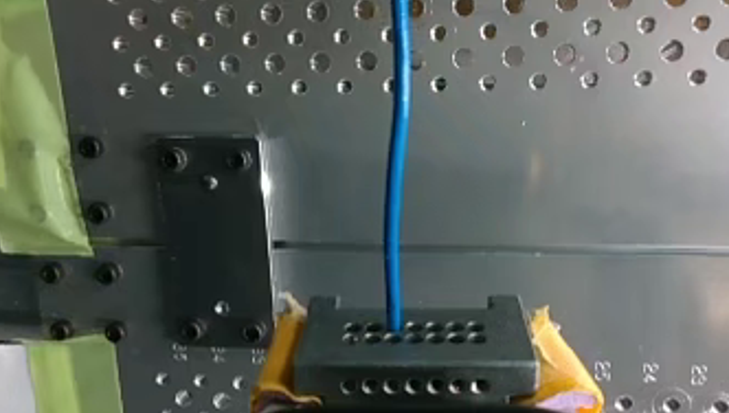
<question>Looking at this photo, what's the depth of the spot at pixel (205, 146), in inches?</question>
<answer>approx. 11.8 in</answer>
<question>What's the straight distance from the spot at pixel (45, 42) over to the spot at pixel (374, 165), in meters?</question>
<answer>approx. 0.158 m</answer>
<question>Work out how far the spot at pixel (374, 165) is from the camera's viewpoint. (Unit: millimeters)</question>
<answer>approx. 288 mm</answer>
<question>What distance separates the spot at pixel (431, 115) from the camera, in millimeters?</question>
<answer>approx. 279 mm</answer>
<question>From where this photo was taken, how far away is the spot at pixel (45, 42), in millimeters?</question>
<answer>approx. 309 mm</answer>
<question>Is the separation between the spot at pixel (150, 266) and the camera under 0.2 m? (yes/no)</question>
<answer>no</answer>
